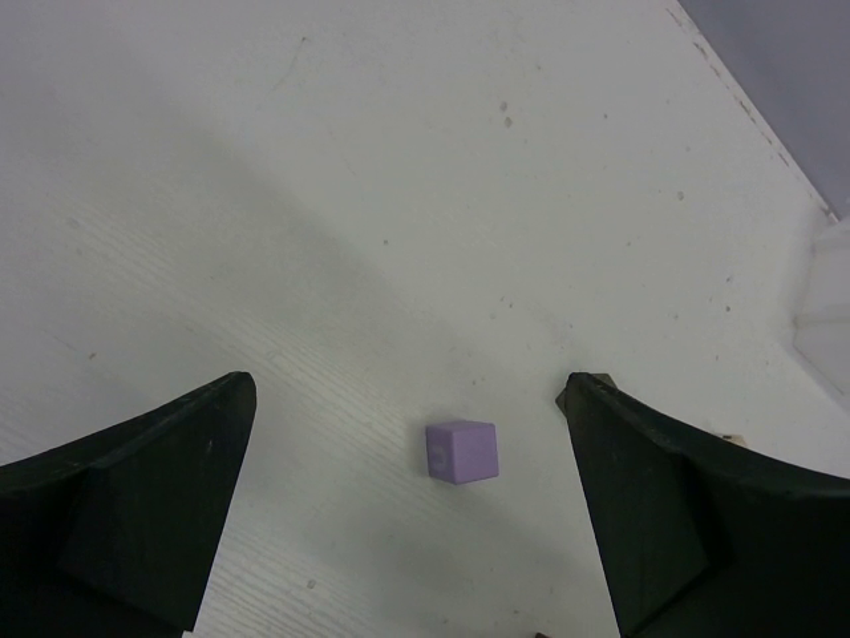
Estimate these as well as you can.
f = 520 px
State the lateral offset of the purple cube with respect to the gripper tips. I need it in inches. Roughly is fine.
Answer:
1 inch right.
Moving forward 1 inch along where it's aimed, does the hand stay short of the purple cube?
Answer:
Yes.
